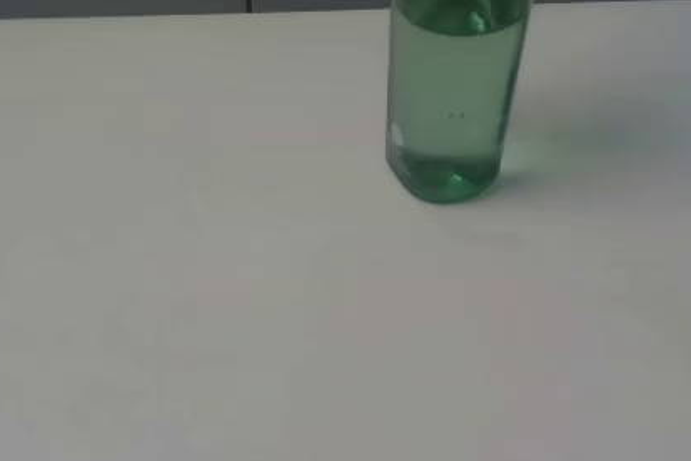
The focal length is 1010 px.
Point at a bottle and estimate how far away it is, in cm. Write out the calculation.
Pixel: (456, 79)
Opposite edges: (387, 73), (514, 83)
Apparent span = √((514 − 387)² + (83 − 73)²) = 127 px
True span ≈ 6.2 cm
Depth = focal length × true span ÷ apparent span = 1010 × 6.2 ÷ 127 = 49.3 cm
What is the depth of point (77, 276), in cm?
52.1
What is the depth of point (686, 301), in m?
0.491
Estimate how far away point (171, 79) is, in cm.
61.8
